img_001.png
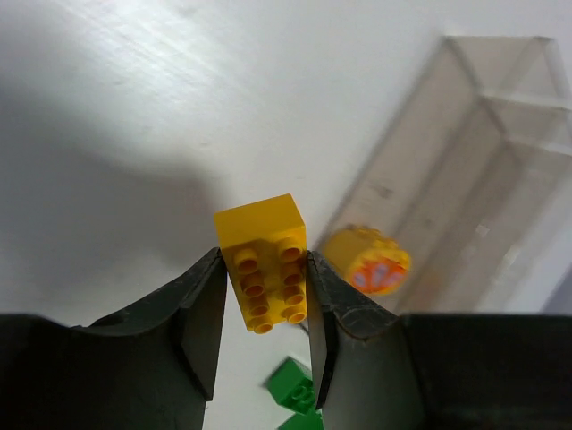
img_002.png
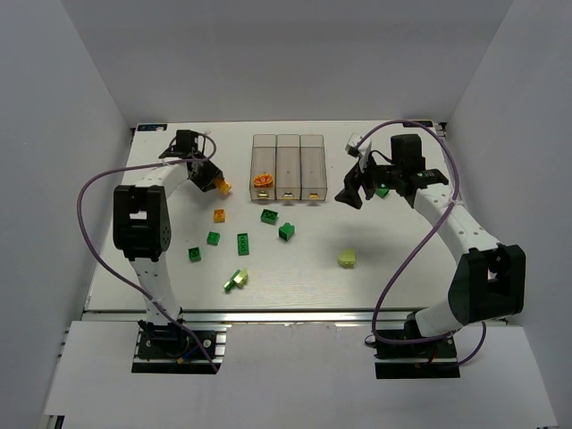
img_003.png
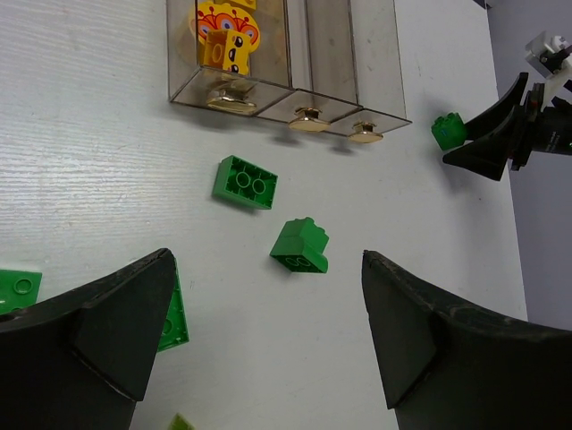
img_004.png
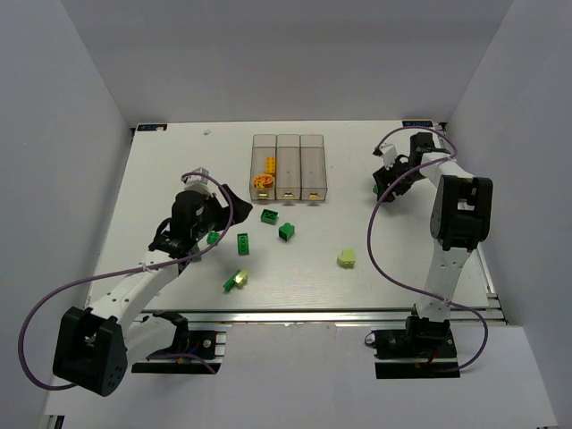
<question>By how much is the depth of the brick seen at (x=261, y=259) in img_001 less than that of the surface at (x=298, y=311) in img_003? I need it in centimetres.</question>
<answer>20.6 centimetres</answer>
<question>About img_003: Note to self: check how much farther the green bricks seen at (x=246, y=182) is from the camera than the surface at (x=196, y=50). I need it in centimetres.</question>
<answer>5.9 centimetres</answer>
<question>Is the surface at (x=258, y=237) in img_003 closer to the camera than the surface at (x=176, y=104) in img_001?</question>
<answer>nope</answer>
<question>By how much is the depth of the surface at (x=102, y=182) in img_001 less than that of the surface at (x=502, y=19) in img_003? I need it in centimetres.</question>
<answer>56.4 centimetres</answer>
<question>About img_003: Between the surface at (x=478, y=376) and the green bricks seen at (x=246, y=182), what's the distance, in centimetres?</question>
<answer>24.9 centimetres</answer>
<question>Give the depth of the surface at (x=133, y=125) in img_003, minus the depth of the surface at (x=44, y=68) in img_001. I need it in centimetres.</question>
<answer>13.0 centimetres</answer>
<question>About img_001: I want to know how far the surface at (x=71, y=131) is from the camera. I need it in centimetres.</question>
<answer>14.7 centimetres</answer>
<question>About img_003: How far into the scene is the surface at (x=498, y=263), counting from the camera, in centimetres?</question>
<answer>60.4 centimetres</answer>
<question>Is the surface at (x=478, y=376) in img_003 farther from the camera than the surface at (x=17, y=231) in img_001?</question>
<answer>nope</answer>
